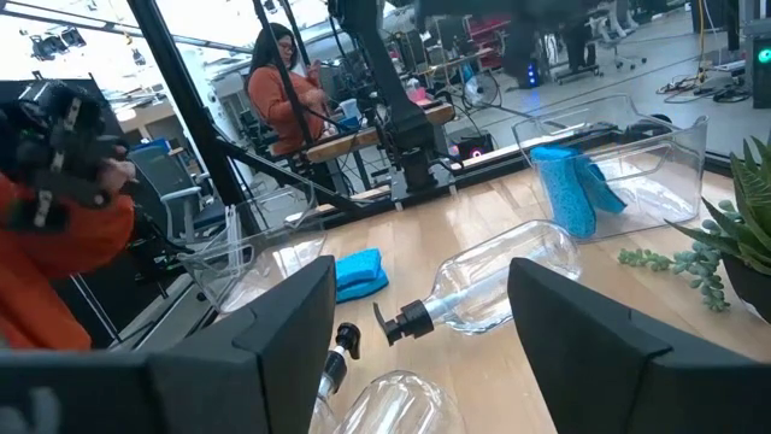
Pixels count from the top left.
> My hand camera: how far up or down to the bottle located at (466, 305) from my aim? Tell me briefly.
It's 5.7 inches down.
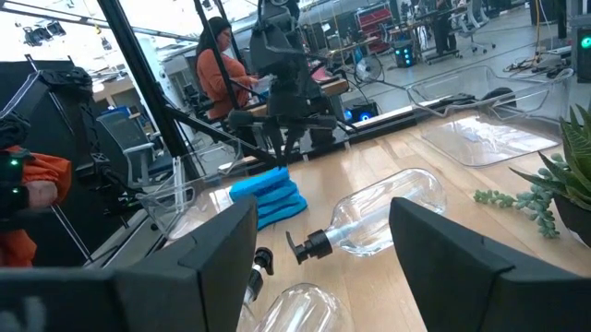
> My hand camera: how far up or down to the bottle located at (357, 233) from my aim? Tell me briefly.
It's 5.7 inches down.
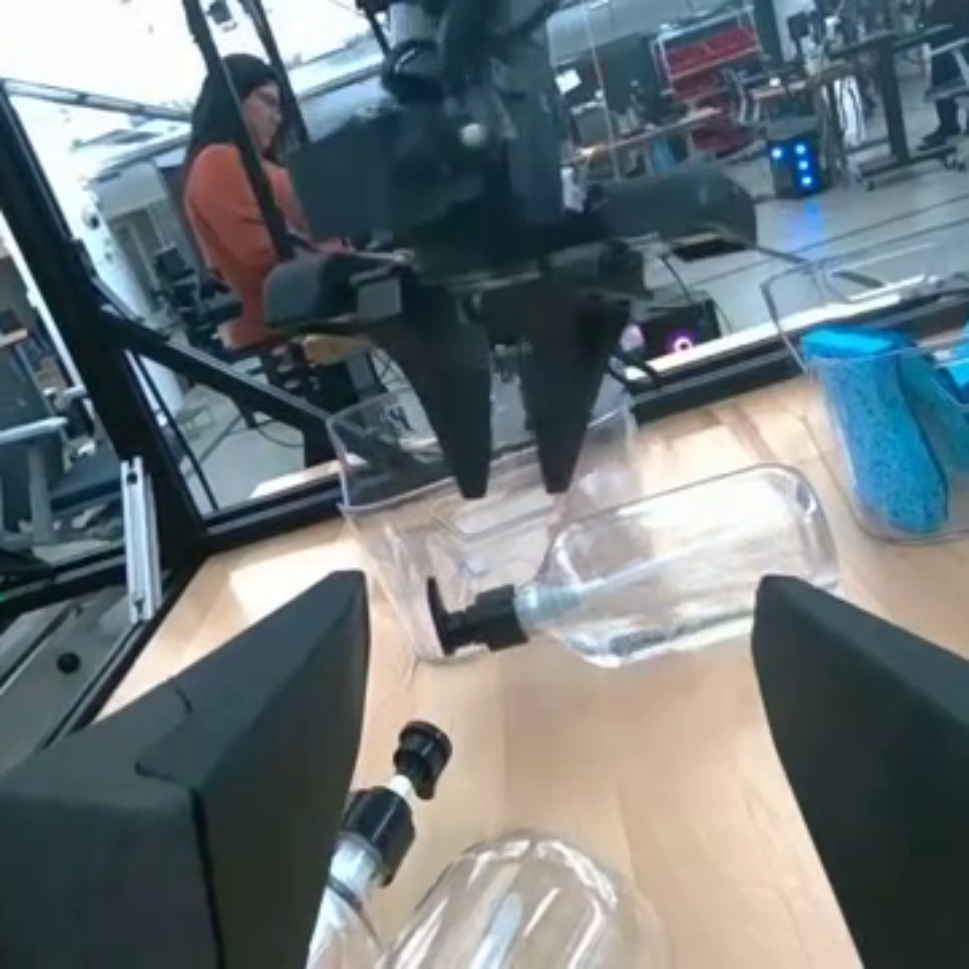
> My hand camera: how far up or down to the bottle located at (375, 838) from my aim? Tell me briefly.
It's 6.9 inches down.
